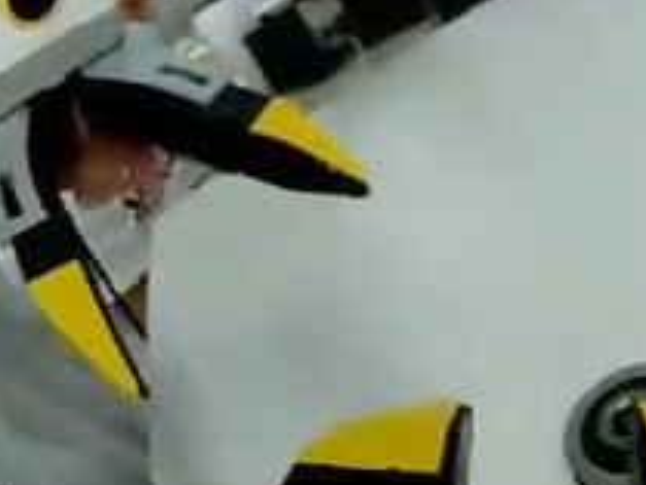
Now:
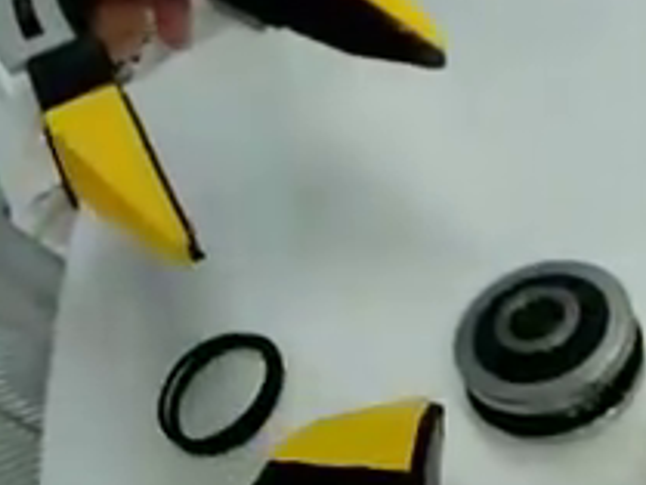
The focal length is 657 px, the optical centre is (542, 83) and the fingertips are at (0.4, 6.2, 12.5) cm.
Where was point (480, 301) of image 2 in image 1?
[576, 404]
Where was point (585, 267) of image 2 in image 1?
out of view
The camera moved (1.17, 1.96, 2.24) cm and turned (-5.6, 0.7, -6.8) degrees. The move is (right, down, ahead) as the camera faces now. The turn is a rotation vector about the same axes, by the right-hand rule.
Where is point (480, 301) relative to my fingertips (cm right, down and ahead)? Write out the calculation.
Match in image 1: (576, 404)
Lens distortion: large, but it has little effect on this depth
Without the rotation = (576, 404) rotated by (5.6, -0.7, 6.8) degrees = (534, 329)
Parallax in x = 534 - 480 = 54 px
Pixels from centre = 534 - 542 = -8 px
Depth = (focal length × move right - pixels from centre × move ahead) / parallax = (657 × 1.17 - (-8) × 2.24) / 54 = (768.69 - (-17.92)) / 54 = 786.61 / 54 = 14.6 cm
Right of the camera ≈ -1.4 cm
Down from the camera ≈ 5.1 cm
From the fingertips = (right, down, depth) - fingertips = (-1.4, 5.1, 14.6) - (0.4, 6.2, 12.5) = (-1.8, -1.1, 2.1) cm
Would closing now pinch that exact spot? no
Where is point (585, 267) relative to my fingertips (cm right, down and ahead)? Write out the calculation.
Match in image 1: out of view, so can't triangulate
Estimated depth ≈ 15.0 cm
Right of the camera = (x - centre x) × depth / focal length = (585 - 542) × 15.0 / 657 = 1.0 cm
Down from the camera = (y - centre y) × depth / focal length = (267 - 83) × 15.0 / 657 = 4.2 cm
From the fingertips = (right, down, depth) - fingertips = (1.0, 4.2, 15.0) - (0.4, 6.2, 12.5) = (0.6, -2.0, 2.5) cm
Would closing now pinch that exact spot? no
